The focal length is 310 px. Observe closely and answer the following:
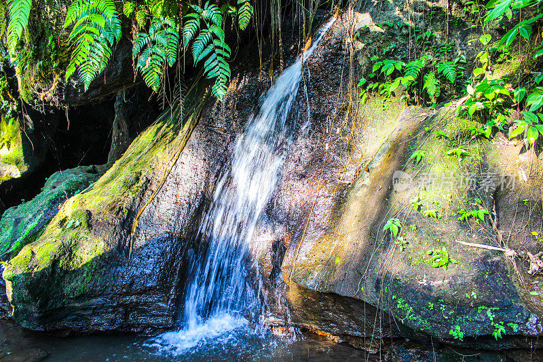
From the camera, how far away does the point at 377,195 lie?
2.98 metres

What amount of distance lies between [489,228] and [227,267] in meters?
2.53

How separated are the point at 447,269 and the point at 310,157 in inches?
72.5

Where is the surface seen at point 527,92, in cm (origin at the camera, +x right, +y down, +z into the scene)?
(233, -81, 284)

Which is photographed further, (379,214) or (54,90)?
(54,90)

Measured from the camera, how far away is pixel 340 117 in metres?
3.78

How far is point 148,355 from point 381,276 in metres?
2.24

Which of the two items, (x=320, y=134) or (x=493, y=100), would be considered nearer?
(x=493, y=100)

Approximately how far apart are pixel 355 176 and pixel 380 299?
4.49ft

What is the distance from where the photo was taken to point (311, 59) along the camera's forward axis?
4137 mm

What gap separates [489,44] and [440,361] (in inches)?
121

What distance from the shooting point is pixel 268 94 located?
4184 mm

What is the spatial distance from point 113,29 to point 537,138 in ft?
13.8

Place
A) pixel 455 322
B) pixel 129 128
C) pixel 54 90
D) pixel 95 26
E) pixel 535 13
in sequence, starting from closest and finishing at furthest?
pixel 455 322 < pixel 535 13 < pixel 95 26 < pixel 54 90 < pixel 129 128

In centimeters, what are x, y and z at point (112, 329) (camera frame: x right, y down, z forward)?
(-168, 157, 329)

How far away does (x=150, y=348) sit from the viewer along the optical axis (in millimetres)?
3020

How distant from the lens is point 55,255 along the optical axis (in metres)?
3.25

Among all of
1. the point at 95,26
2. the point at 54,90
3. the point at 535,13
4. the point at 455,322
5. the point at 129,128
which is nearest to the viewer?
the point at 455,322

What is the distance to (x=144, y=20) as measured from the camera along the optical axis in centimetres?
343

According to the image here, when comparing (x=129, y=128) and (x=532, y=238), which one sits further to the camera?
(x=129, y=128)

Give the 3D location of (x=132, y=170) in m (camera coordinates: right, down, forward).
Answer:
(-1.75, -0.14, 3.89)

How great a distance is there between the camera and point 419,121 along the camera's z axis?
327 cm

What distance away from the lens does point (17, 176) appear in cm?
551
